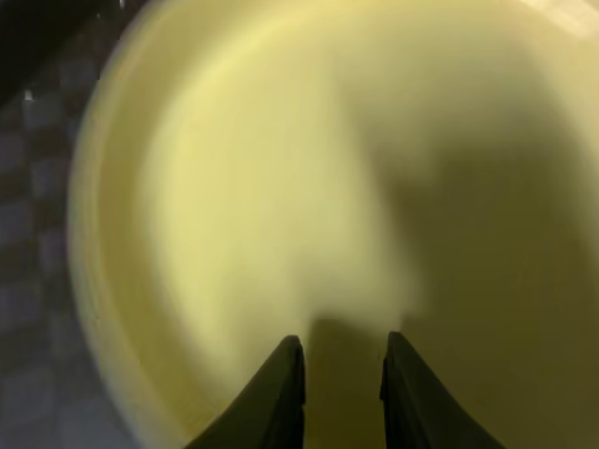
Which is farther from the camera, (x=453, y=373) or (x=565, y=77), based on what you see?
(x=565, y=77)

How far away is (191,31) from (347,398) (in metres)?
0.12

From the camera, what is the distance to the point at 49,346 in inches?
4.53

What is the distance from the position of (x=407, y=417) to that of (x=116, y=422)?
0.08 metres

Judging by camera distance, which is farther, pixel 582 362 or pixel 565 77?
pixel 565 77

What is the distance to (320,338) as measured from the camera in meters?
0.11

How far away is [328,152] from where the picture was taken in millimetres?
123

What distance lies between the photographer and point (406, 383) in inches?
2.86

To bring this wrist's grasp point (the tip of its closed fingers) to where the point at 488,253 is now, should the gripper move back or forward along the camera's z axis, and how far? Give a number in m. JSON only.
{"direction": "forward", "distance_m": 0.020}

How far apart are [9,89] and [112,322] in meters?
0.09

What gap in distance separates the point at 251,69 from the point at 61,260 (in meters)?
0.08

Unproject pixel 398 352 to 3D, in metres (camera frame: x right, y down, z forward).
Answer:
(0.022, 0.028, 0.087)

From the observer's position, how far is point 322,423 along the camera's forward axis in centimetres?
10.3

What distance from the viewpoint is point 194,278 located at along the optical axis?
11.5 centimetres

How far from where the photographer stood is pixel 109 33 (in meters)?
0.15

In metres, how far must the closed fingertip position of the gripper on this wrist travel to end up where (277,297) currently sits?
0.03

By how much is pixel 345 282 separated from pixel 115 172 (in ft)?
0.24

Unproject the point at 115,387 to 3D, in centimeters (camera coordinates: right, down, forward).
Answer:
(-4.8, 4.3, 11.0)

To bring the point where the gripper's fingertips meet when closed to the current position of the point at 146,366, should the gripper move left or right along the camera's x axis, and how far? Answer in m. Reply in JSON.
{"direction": "left", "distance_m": 0.048}

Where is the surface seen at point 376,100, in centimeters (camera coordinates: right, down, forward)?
(2.5, -4.0, 12.7)

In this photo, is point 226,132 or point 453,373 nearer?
point 453,373

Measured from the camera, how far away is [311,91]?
0.423 ft

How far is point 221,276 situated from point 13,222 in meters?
0.07

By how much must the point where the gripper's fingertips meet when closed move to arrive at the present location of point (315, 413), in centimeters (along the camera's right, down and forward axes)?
(-0.4, 1.4, 0.9)

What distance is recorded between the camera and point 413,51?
131mm
